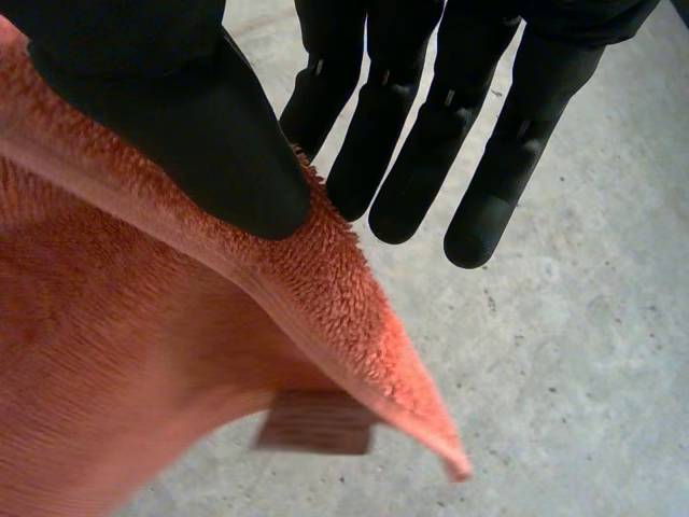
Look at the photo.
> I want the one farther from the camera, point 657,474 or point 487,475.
Point 657,474.
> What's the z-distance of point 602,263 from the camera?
78.0 cm.
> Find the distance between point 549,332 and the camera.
70.2 cm.
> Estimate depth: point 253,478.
49.8 cm.
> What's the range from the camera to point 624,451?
70.6 cm.
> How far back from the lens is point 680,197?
90.2 cm.
